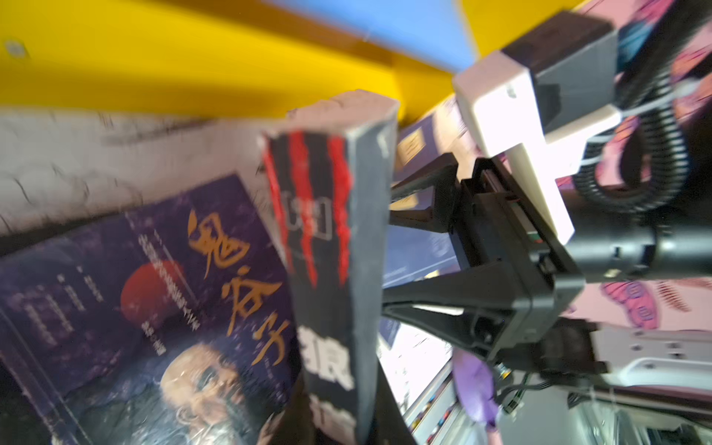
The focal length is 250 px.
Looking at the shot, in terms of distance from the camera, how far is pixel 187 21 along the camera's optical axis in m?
0.25

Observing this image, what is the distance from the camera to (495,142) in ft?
0.35

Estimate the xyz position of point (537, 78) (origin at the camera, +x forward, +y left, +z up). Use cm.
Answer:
(9.1, -7.1, 4.7)

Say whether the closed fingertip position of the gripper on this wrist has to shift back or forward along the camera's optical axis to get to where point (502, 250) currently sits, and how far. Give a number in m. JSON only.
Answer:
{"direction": "forward", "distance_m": 0.041}

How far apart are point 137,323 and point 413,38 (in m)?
0.32

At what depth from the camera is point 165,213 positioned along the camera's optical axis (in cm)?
16.9

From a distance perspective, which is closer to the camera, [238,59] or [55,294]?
[55,294]

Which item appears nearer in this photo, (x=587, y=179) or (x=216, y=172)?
(x=587, y=179)

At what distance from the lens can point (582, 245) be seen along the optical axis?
14.0 centimetres

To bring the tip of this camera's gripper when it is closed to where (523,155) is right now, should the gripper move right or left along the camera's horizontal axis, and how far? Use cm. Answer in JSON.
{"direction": "right", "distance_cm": 8.3}

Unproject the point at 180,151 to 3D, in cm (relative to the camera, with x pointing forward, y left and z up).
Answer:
(22.5, 14.6, 5.6)

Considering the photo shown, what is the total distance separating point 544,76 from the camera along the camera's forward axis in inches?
3.56

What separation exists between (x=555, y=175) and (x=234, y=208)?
0.20 m

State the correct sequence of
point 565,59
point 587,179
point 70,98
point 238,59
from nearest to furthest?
point 565,59
point 587,179
point 70,98
point 238,59

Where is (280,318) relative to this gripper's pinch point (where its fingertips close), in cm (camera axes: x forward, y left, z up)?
(11.1, 5.0, -2.7)

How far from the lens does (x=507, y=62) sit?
0.10 meters

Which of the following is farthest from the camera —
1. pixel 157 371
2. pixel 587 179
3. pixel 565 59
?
pixel 157 371

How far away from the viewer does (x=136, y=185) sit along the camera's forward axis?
0.653ft

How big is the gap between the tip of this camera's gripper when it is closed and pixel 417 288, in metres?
0.07

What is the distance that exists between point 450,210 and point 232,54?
0.27 meters

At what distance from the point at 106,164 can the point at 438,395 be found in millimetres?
441

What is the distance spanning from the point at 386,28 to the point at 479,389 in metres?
0.45

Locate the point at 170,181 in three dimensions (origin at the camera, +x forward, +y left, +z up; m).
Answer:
(0.215, 0.147, 0.028)

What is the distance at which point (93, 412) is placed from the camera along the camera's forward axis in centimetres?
13.7

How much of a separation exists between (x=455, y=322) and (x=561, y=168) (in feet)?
0.32

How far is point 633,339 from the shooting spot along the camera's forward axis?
1.034 feet

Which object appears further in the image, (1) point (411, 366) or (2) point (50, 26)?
(1) point (411, 366)
